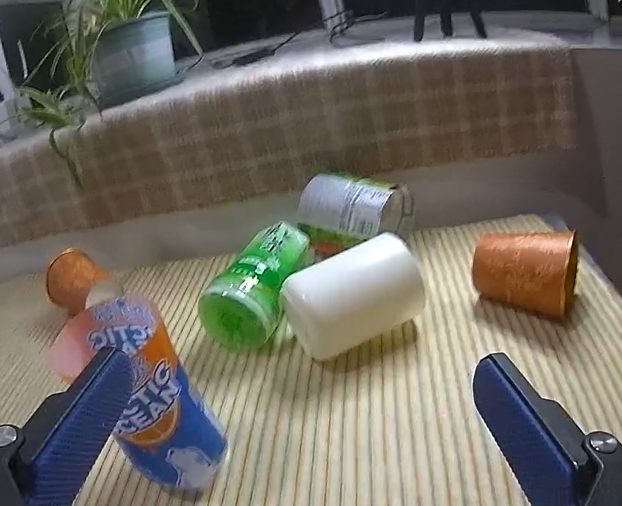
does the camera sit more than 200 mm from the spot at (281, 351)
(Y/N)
Y.
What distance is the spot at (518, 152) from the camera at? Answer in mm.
446 mm or so.
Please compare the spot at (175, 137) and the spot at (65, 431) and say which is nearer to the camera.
The spot at (65, 431), it seems.
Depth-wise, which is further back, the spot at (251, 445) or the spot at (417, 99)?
The spot at (417, 99), I'd say.
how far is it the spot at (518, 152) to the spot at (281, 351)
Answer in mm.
About 358 mm apart.
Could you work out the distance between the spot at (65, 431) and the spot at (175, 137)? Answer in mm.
Just about 416 mm.
